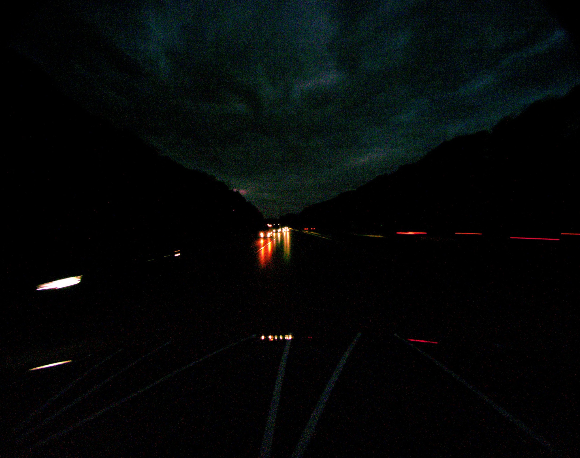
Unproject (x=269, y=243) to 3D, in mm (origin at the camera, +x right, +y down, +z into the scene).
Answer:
(-2500, 1386, 23409)

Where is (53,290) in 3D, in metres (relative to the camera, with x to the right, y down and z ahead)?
(-4.25, 1.05, 3.64)

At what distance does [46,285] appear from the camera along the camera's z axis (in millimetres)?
3698

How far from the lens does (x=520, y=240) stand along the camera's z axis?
14.6 m

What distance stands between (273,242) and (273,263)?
47.9 feet

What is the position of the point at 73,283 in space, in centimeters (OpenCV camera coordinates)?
(-404, 97, 378)

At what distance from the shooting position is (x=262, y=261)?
10.6m

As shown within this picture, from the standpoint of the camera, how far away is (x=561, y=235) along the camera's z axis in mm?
12909

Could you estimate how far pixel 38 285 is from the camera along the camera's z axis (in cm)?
369

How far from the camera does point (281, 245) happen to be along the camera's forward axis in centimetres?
1945

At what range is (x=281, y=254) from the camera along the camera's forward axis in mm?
12971

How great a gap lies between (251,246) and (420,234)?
1650 centimetres

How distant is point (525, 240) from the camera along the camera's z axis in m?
14.3

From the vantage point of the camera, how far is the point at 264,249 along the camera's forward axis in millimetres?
16573

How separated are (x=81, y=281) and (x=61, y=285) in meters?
0.27

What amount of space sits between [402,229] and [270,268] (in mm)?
42221

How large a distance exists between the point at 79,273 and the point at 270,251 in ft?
38.1
